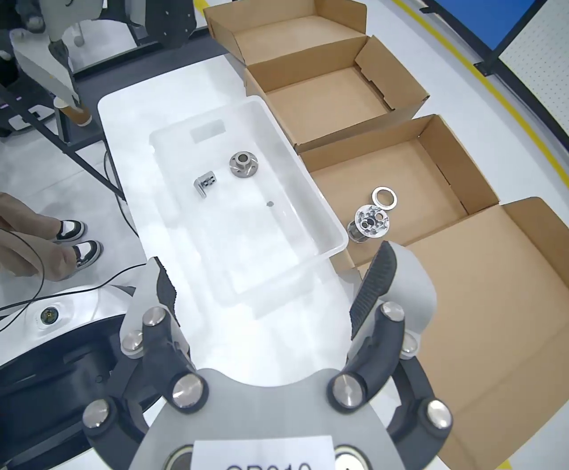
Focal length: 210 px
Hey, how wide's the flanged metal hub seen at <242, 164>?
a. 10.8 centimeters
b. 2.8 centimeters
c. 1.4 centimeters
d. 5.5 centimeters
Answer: d
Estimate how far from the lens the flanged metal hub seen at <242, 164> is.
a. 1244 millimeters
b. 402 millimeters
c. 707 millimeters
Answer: b
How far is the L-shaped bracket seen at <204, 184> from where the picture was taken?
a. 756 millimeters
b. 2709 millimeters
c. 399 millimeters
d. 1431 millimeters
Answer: c
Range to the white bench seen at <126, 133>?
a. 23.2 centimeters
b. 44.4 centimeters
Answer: b
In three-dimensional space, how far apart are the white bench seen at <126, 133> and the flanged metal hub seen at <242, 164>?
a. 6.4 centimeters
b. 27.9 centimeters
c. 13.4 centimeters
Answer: b
